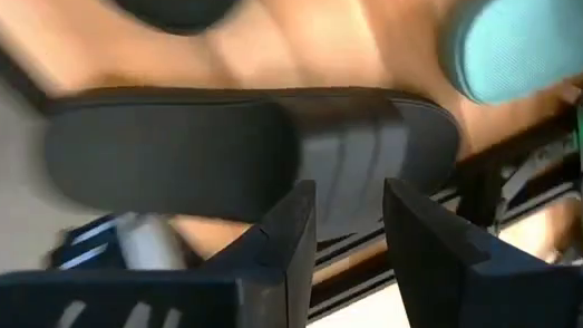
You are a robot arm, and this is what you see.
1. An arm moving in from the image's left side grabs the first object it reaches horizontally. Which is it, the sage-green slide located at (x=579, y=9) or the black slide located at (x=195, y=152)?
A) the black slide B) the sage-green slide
A) the black slide
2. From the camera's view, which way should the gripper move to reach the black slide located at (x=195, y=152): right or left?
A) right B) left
B) left
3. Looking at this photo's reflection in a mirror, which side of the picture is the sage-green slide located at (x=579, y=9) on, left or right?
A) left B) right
A) left
